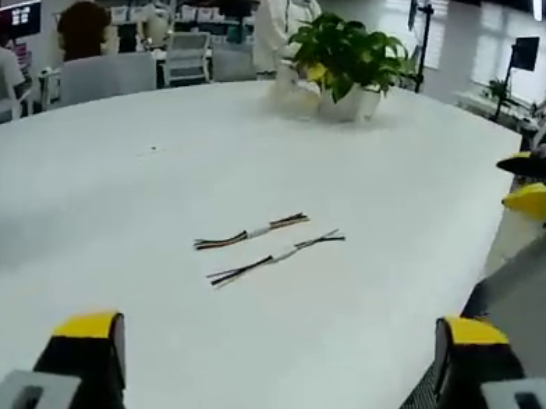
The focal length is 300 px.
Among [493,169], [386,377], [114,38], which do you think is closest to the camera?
[386,377]

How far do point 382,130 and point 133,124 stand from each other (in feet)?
2.352

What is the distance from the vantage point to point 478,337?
0.080 meters

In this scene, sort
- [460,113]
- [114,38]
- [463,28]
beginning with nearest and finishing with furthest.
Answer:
[460,113] < [114,38] < [463,28]

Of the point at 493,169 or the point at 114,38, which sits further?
the point at 114,38

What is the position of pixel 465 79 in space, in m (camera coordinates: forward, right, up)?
(3.884, 3.274, 2.067)

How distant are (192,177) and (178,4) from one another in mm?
5587

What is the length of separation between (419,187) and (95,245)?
56.1cm

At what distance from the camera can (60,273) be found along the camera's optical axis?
0.898 ft

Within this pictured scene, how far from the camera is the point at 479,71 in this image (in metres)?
3.661

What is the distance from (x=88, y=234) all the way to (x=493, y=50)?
5.543 m

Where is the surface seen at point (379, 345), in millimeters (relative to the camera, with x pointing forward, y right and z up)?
(244, 99, -136)

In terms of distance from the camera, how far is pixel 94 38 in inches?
70.67

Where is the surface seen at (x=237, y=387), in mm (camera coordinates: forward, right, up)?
(206, -30, -150)

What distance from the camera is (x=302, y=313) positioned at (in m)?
0.277

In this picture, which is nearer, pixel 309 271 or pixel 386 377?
pixel 386 377

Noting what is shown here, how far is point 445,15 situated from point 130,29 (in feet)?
18.337

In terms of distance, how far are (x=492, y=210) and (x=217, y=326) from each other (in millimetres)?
540

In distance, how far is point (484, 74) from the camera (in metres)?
3.619

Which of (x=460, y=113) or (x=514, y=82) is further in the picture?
(x=514, y=82)

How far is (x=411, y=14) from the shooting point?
65.83 inches

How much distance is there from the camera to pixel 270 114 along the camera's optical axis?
33.62 inches

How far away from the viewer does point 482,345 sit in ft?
0.245
